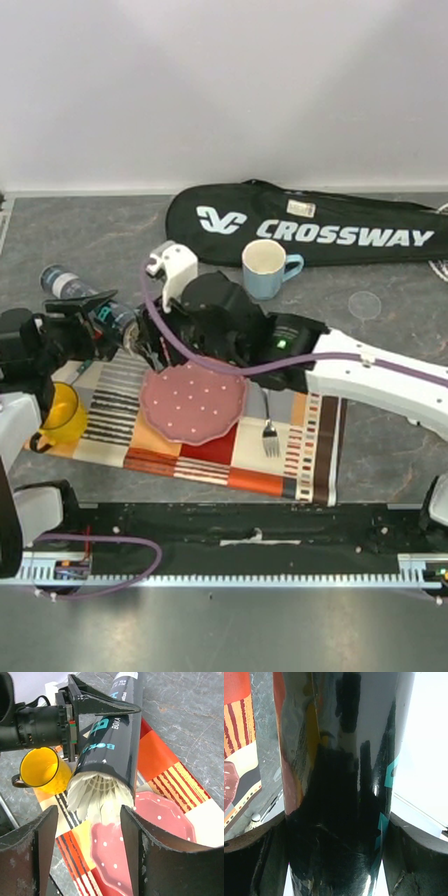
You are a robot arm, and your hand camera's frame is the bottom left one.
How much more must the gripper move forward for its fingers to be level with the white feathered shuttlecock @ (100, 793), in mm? The white feathered shuttlecock @ (100, 793) is 40 mm ahead.
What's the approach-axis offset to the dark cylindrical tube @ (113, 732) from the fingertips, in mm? The dark cylindrical tube @ (113, 732): 96 mm.
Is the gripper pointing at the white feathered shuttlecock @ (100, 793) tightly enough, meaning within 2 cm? No.
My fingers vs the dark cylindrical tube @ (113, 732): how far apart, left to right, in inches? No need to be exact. Estimate: 1 in right.
